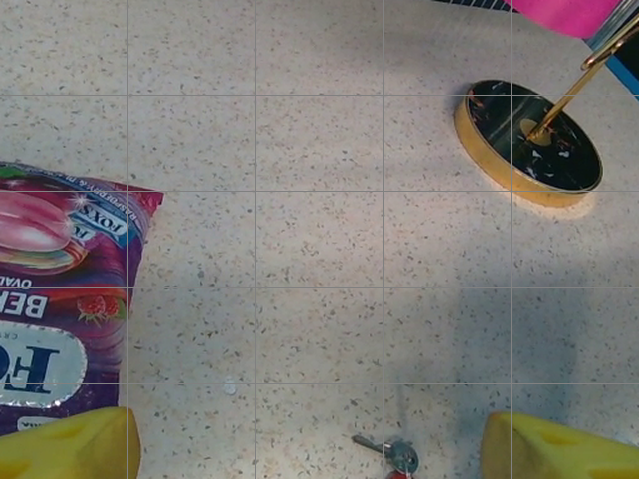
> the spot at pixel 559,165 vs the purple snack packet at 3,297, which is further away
The spot at pixel 559,165.
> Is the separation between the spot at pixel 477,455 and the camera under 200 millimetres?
No.
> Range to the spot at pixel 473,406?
306 millimetres.
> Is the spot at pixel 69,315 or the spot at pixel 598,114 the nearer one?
The spot at pixel 69,315.
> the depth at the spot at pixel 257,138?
379 millimetres.
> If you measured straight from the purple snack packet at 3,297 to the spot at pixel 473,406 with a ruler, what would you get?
270 millimetres.
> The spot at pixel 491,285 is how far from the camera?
373 millimetres.
